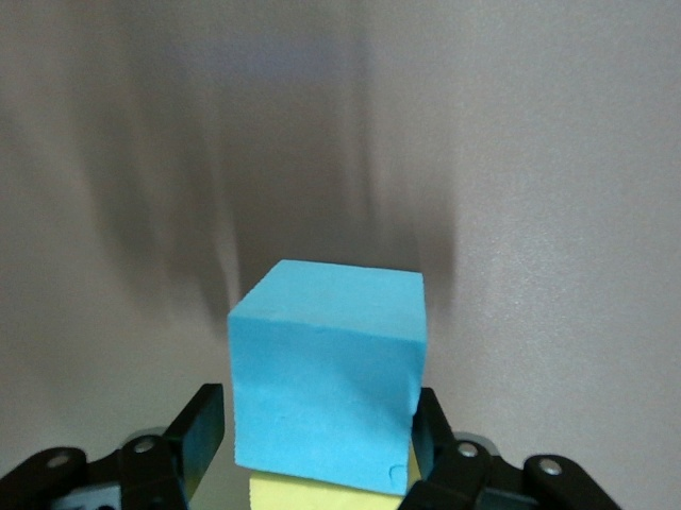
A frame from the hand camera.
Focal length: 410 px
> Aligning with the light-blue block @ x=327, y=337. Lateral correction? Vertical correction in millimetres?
Right by 6 millimetres, then up by 43 millimetres
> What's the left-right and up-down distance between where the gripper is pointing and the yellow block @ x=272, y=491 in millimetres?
Left by 14 millimetres, then down by 16 millimetres
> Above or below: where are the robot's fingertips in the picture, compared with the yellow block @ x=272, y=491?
Above
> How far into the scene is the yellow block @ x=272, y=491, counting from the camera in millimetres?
142 millimetres
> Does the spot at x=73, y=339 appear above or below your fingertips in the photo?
Above
